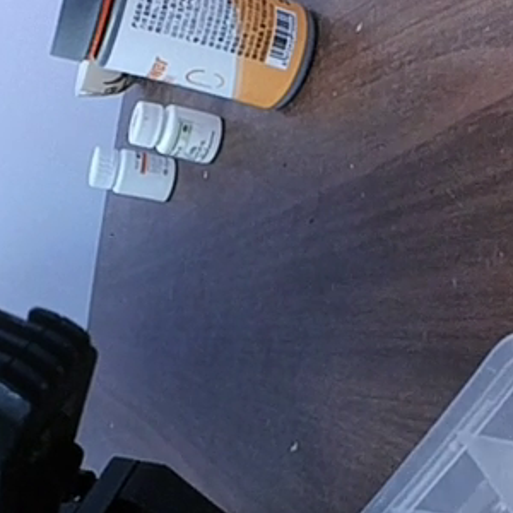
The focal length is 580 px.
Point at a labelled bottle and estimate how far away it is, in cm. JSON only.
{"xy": [178, 132], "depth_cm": 31.5}
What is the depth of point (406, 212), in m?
0.164
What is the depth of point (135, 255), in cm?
49.1
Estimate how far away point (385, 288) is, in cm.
17.1
